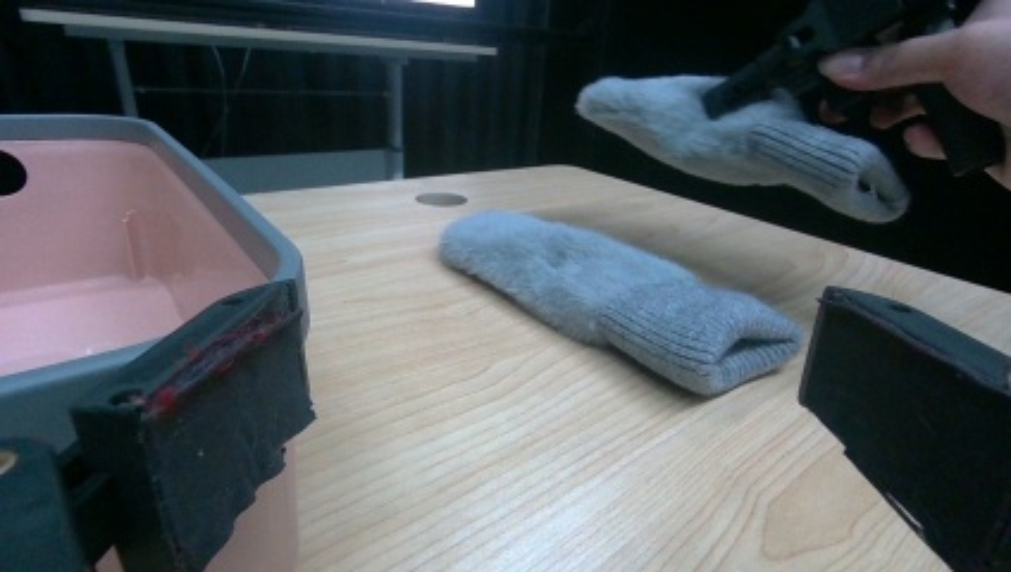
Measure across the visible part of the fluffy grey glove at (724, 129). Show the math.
True span ~ 19.7 cm
Edges: (582, 92), (898, 176)
Apparent span = sqrt((898 - 582)**2 + (176 - 92)**2) = 327 px
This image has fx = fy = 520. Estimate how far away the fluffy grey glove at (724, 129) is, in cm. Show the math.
Distance = focal length * true span / apparent span = 520 * 19.7 / 327 = 31.3 cm
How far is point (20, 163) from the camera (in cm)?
26.0
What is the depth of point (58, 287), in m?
0.277
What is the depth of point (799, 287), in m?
0.361
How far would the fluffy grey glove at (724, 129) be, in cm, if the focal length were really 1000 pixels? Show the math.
Distance = focal length * true span / apparent span = 1000 * 19.7 / 327 = 60.2 cm
